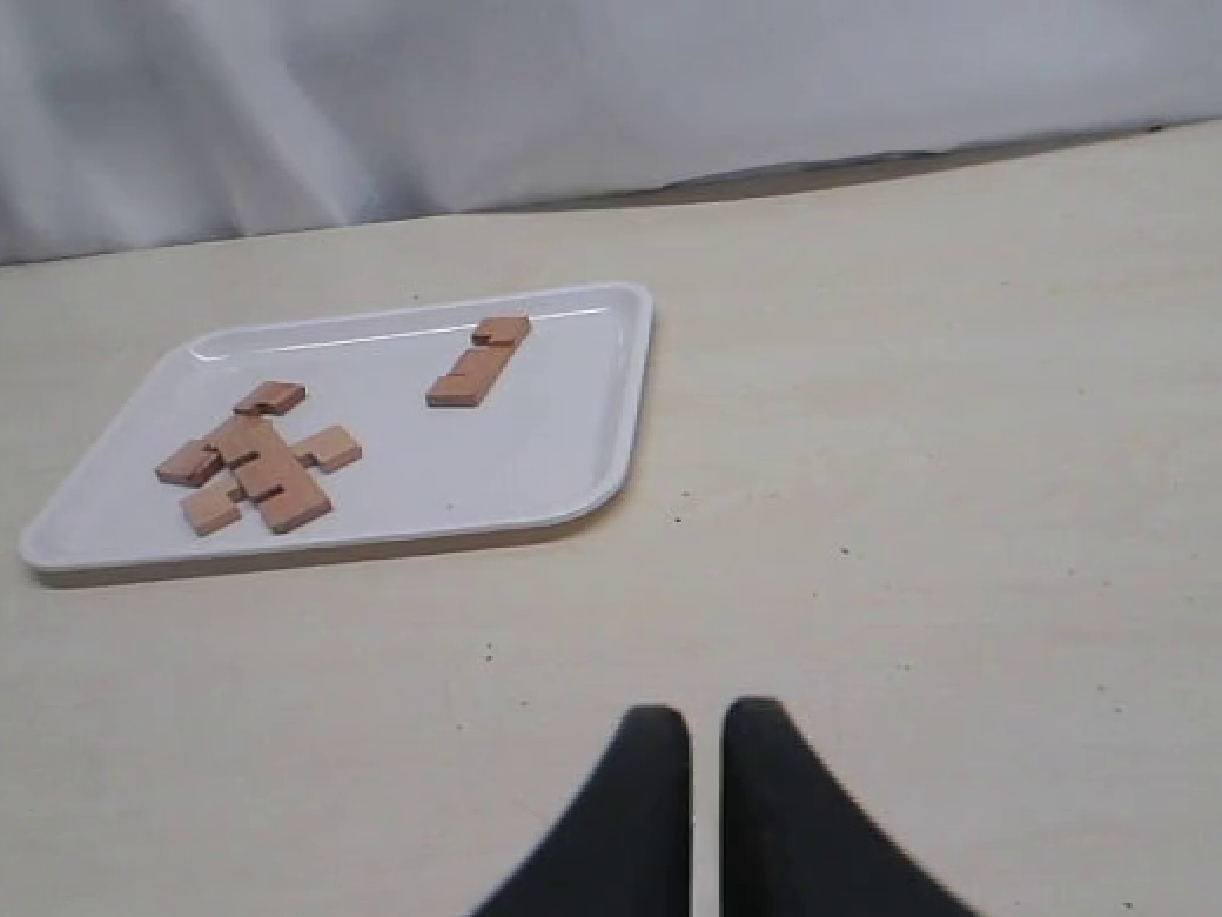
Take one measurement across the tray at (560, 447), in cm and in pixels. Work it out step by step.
Actual size ≈ 25.3 cm
Opposite edges: (71, 470), (642, 400)
Size in the image = √((642 − 71)² + (470 − 400)²) = 575 px
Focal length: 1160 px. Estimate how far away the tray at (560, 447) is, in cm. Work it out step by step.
Depth = focal length × actual size / size in the image = 1160 × 25.3 / 575 = 51.0 cm
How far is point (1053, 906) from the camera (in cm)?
28.6
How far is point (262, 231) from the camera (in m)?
0.726
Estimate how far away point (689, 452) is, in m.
0.462
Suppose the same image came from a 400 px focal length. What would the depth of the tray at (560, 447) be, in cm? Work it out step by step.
Depth = focal length × actual size / size in the image = 400 × 25.3 / 575 = 17.6 cm
